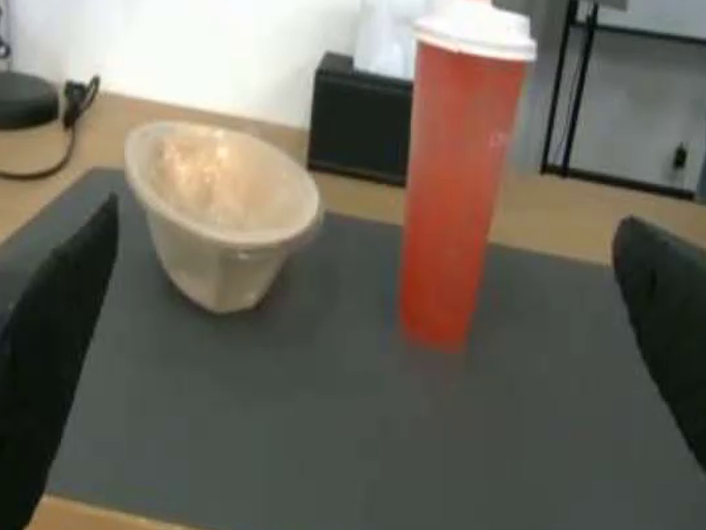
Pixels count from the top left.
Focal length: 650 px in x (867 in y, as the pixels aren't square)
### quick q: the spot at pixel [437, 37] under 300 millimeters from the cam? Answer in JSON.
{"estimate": false}

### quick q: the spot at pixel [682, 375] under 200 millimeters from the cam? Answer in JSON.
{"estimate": true}

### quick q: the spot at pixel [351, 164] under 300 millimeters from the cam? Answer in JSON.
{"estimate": false}

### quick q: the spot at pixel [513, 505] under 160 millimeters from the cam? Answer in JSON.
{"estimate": false}

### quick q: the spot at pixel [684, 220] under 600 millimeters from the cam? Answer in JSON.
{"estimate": false}

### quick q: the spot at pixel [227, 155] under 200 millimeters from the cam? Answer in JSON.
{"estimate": false}

